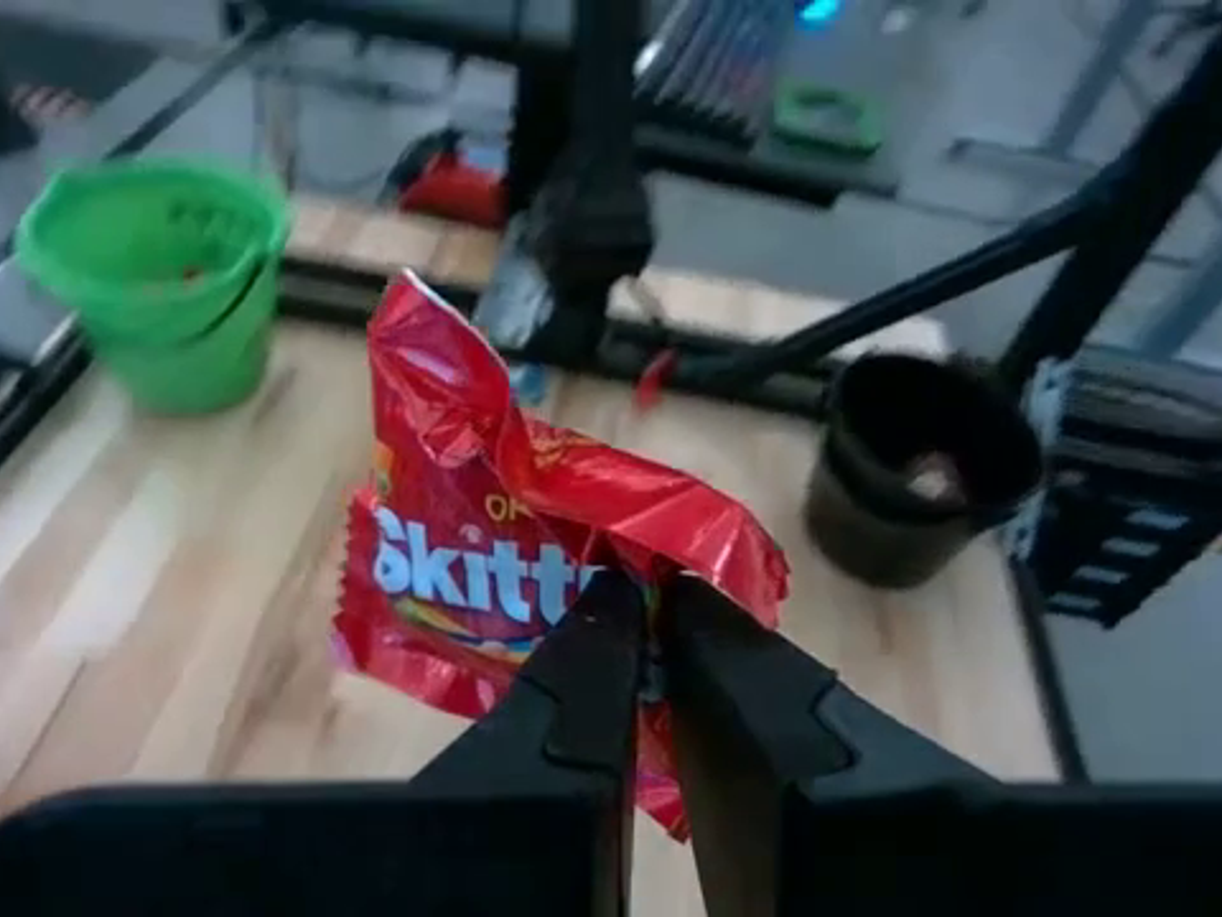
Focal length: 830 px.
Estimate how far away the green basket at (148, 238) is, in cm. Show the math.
Actual size ≈ 17.2 cm
Edges: (127, 388), (162, 161)
Apparent size = sqrt((162 - 127)^2 + (388 - 161)^2) = 230 px
Depth = focal length * actual size / apparent size = 830 * 17.2 / 230 = 62.1 cm
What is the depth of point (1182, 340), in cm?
225.2
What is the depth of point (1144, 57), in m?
3.24
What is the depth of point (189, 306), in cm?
51.7
